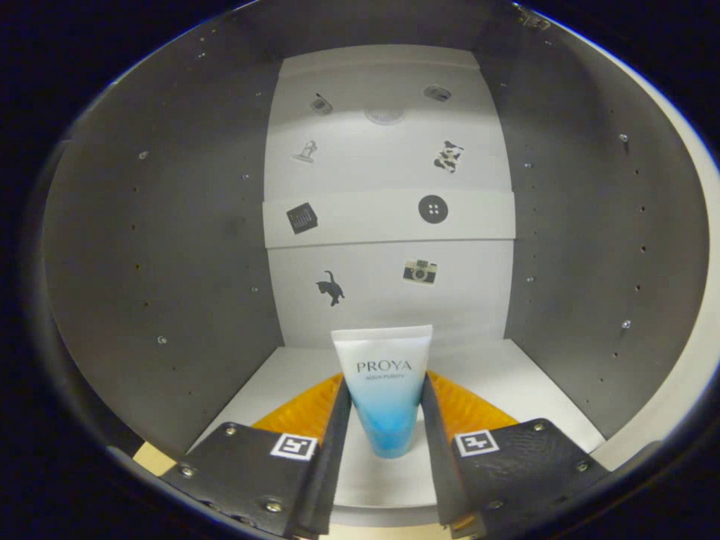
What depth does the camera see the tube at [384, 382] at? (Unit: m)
about 0.11 m
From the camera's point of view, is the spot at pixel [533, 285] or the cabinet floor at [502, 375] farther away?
the spot at pixel [533, 285]
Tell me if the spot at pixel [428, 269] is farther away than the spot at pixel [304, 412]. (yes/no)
yes
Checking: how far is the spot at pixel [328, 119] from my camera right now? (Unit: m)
about 0.31 m
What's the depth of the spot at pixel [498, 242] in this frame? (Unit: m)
about 0.31 m
